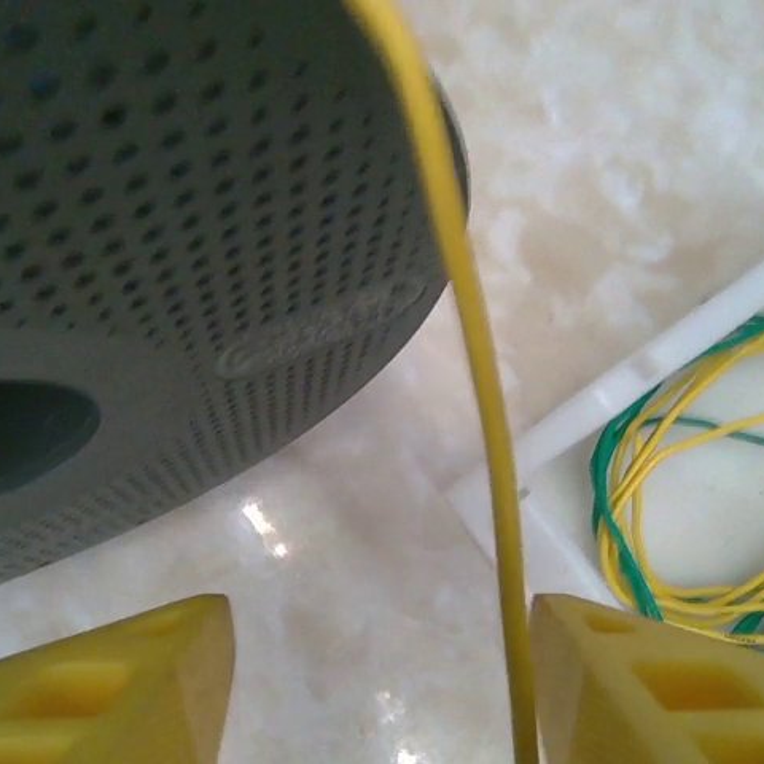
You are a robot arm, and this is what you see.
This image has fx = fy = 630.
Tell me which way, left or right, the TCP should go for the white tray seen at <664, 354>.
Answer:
Right
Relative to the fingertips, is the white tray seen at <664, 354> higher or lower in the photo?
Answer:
Higher
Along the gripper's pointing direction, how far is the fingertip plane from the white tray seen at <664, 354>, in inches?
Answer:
3.5 inches
